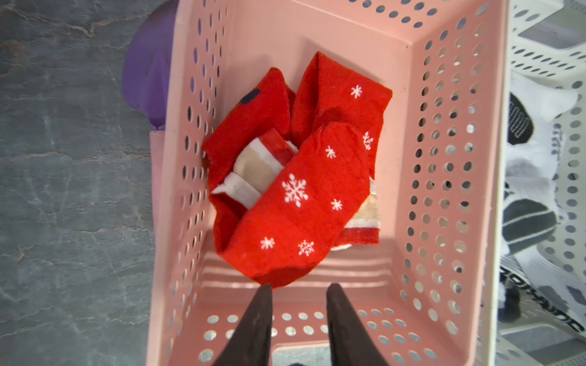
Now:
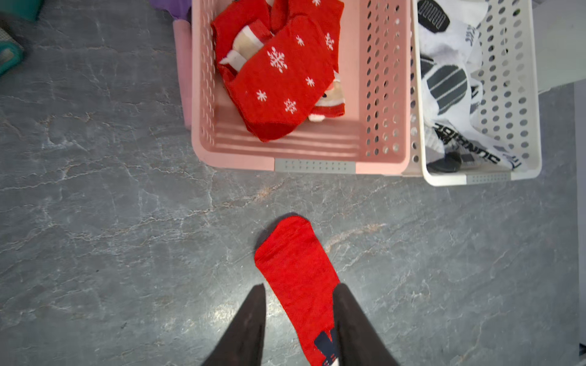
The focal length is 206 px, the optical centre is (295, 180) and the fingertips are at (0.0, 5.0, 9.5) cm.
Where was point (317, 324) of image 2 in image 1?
out of view
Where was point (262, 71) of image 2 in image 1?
[271, 211]
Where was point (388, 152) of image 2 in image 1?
[438, 324]
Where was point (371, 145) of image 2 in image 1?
[410, 288]
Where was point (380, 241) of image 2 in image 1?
out of view
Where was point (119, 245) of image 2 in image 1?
out of view
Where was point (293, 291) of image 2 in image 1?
out of view
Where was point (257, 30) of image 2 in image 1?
[271, 143]
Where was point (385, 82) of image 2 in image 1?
[442, 204]
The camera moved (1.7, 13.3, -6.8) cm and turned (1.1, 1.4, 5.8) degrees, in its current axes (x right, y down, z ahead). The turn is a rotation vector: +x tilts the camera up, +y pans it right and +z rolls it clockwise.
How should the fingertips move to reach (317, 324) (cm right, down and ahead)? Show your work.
In image 1: out of view, so can't triangulate
Depth ≈ 26.8 cm
Right of the camera ≈ 2.9 cm
Down from the camera ≈ 17.6 cm
Offset = (right, down, depth) − fingertips = (2.9, 17.6, 26.8) − (0.0, 5.0, 9.5) = (2.9, 12.6, 17.3) cm
Between the fingers? no
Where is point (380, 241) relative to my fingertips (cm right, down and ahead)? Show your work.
In image 1: out of view, so can't triangulate
Depth ≈ 30.1 cm
Right of the camera ≈ 12.4 cm
Down from the camera ≈ 8.4 cm
Offset = (right, down, depth) − fingertips = (12.4, 8.4, 30.1) − (0.0, 5.0, 9.5) = (12.4, 3.4, 20.6) cm
Between the fingers? no
